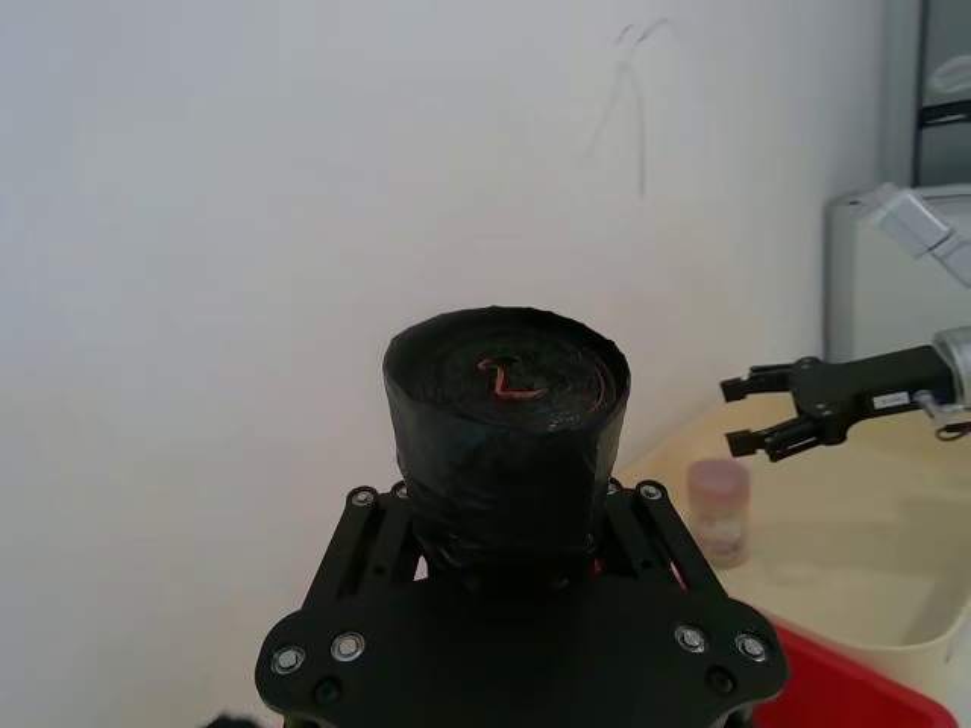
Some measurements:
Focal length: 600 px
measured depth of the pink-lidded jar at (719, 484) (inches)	19.0
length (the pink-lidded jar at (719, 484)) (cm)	9.2
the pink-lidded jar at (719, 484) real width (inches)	1.8
